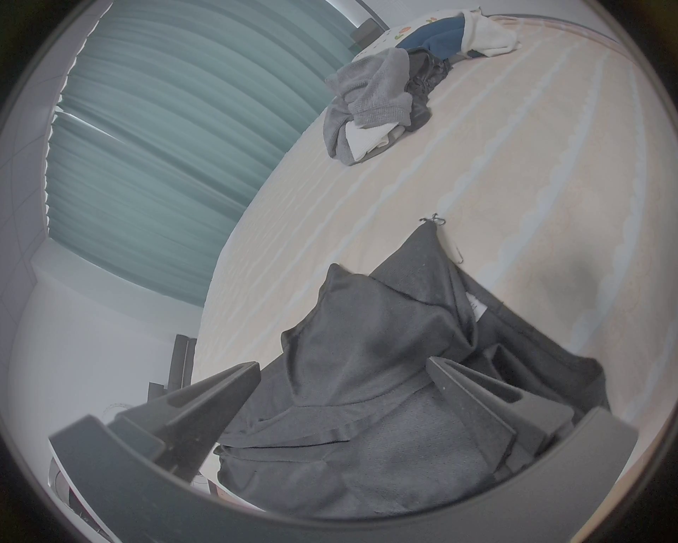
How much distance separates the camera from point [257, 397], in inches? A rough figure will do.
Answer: 10 in from the camera.
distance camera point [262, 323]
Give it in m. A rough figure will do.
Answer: 0.33 m.
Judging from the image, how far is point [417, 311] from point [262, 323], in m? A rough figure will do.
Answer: The distance is about 0.29 m.
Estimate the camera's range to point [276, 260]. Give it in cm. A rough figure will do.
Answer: Somewhere near 40 cm.
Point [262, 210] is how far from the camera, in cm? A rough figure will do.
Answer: Somewhere near 75 cm.
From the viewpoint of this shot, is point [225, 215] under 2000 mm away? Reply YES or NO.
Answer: YES
